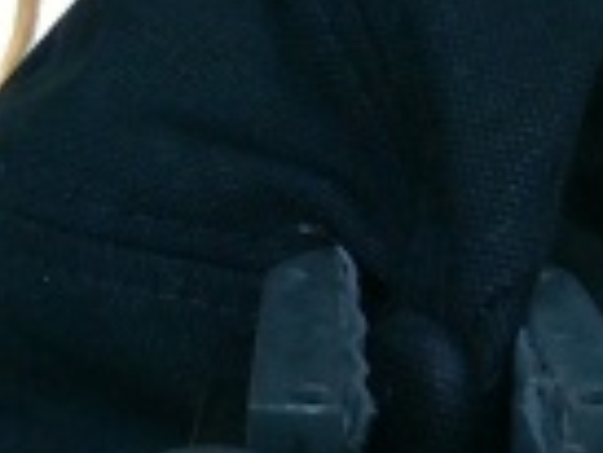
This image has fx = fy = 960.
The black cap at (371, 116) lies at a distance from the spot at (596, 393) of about 40 mm.
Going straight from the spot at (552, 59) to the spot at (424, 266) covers 24 mm.
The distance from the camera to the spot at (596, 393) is 73 mm.
